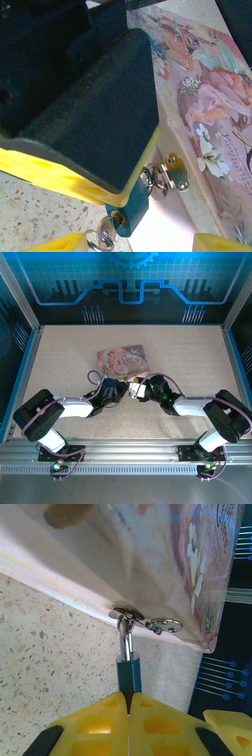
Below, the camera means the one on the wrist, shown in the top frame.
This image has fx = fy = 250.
[INFO] the padlock located at 129,211 sideways correction (mm; count right as positive): -5
[INFO] distance from camera to the padlock located at 129,211 (mm): 118
